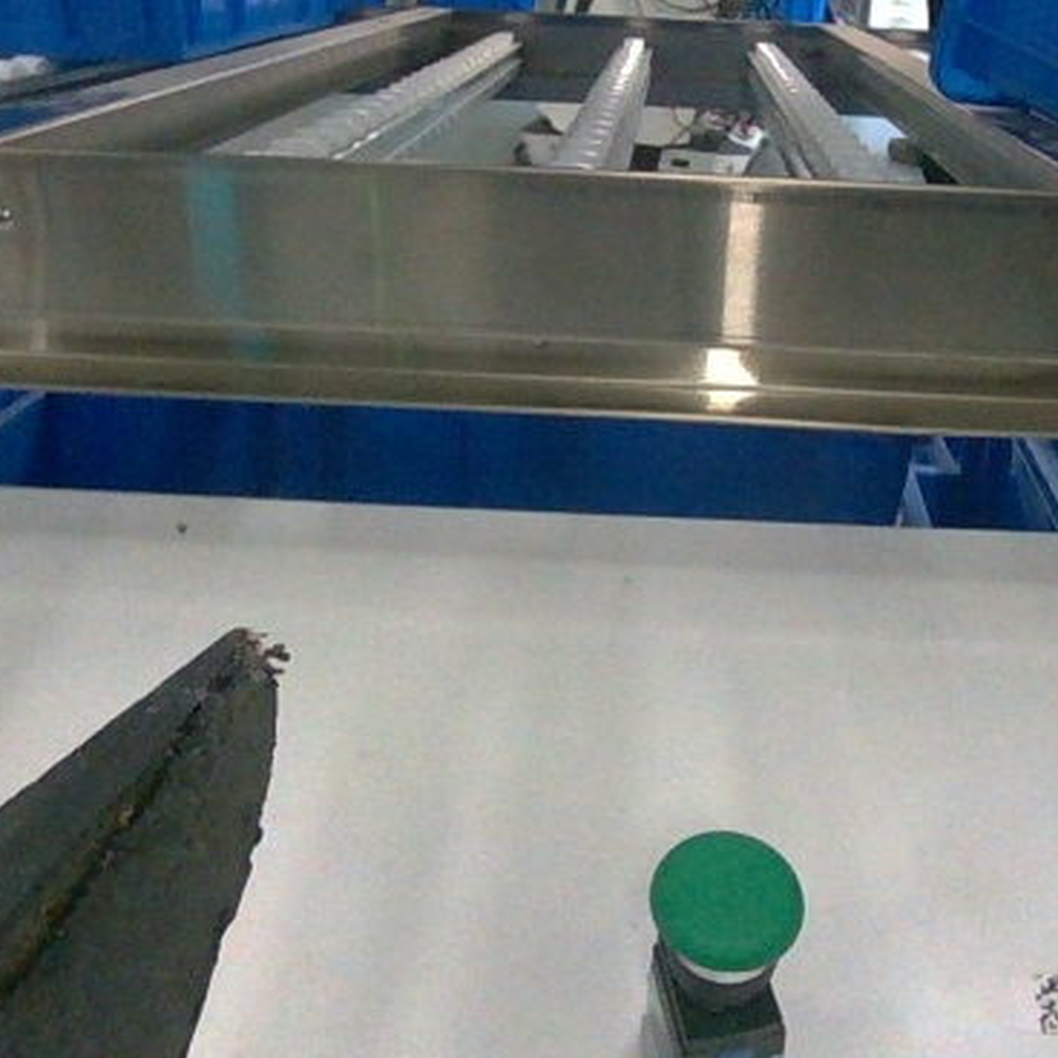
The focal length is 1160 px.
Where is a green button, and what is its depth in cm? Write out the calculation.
Position in the image: (723, 892)
Edge pixels: (651, 901), (803, 901)
Span in the image = 803 - 651 = 152 px
Actual span ≈ 3.8 cm
Depth = focal length * actual span / span in the image = 1160 * 3.8 / 152 = 29.0 cm
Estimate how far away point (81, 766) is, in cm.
8.0
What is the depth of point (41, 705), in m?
0.427
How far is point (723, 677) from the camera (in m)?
0.454
